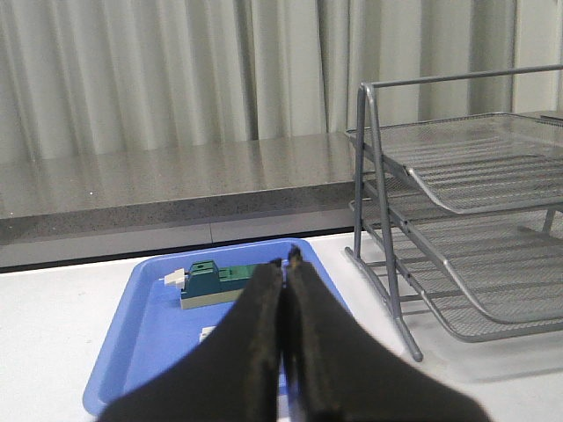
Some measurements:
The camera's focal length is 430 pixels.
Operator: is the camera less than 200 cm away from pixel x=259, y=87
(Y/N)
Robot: Y.
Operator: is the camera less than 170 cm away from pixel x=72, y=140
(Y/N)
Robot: Y.
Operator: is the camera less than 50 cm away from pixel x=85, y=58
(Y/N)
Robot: N.
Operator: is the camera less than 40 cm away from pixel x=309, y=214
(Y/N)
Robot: N.
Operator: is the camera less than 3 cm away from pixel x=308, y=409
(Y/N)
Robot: N.
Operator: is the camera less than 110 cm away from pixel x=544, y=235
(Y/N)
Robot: Y.
